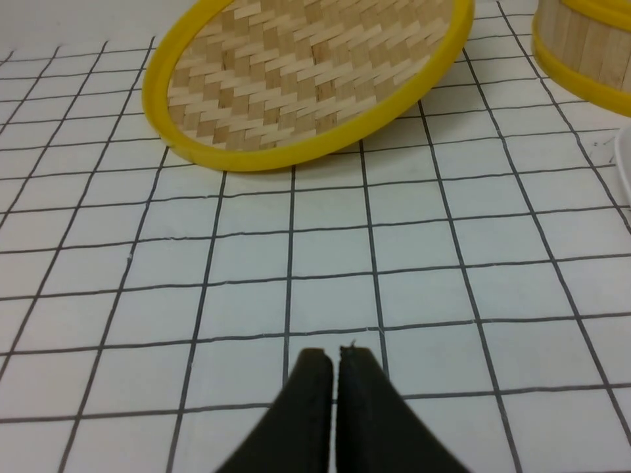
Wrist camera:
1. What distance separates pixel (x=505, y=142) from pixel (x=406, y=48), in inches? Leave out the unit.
3.9
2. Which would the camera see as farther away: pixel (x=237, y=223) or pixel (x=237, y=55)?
pixel (x=237, y=55)
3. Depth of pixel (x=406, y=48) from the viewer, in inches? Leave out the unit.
17.0
